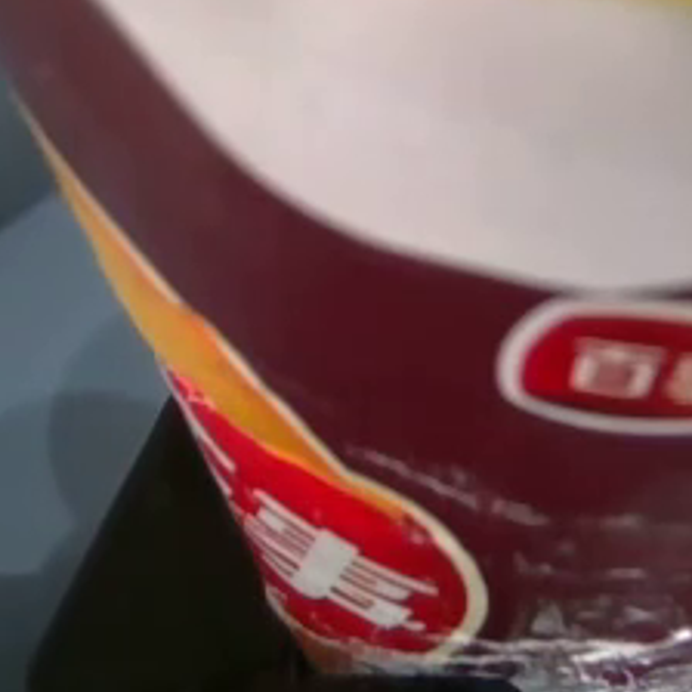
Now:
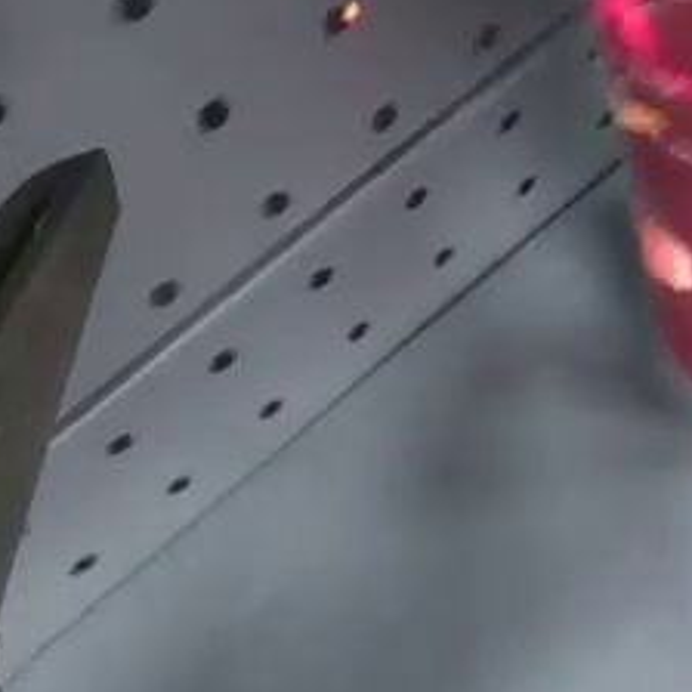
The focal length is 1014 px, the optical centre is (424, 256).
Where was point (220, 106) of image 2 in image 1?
out of view
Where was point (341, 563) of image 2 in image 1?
out of view
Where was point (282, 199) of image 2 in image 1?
out of view
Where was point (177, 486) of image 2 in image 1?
out of view
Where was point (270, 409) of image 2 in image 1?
out of view
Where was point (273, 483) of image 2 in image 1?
out of view
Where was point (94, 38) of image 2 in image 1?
out of view
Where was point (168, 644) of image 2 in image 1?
out of view
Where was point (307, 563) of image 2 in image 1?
out of view
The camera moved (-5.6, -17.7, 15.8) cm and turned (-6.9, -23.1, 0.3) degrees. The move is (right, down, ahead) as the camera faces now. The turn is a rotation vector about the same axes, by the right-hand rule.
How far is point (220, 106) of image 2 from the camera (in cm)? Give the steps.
Match in image 1: out of view, so can't triangulate
Estimated depth: about 16.0 cm
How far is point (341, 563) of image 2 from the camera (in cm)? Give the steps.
Match in image 1: out of view, so can't triangulate
Estimated depth: about 20.8 cm
